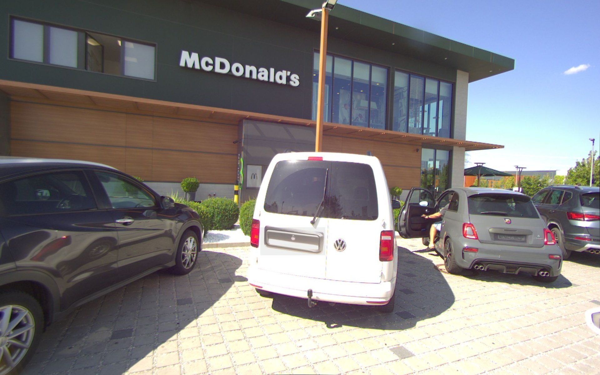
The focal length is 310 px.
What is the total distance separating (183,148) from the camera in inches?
526

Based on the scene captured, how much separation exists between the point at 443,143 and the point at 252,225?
1928 centimetres

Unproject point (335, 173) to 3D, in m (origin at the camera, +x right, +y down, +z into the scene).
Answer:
(0.35, -0.16, 3.20)

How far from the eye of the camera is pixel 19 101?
11036 mm

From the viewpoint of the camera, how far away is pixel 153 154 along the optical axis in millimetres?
12912

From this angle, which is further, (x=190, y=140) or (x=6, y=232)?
(x=190, y=140)

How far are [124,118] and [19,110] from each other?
3.28 m

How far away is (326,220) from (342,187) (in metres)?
0.37

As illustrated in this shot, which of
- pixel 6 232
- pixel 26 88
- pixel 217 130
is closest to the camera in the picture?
pixel 6 232

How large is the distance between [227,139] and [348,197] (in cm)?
1189

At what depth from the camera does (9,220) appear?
2212mm

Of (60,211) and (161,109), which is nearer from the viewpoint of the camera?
(60,211)

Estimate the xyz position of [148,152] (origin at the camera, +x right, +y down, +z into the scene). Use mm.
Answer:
(-6427, -1502, 12827)

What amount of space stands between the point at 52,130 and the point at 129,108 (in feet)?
8.97

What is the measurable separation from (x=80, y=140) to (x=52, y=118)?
112 cm

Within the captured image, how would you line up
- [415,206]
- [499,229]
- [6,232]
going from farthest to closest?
[415,206]
[499,229]
[6,232]

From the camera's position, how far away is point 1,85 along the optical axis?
1002 centimetres

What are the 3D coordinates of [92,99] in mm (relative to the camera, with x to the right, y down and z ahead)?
(-7932, -3266, 11611)

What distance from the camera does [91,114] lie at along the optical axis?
1197 centimetres

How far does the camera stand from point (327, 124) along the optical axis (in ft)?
48.8

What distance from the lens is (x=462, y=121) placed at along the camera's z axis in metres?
20.6

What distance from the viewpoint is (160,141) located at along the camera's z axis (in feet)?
42.7

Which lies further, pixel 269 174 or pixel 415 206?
pixel 415 206
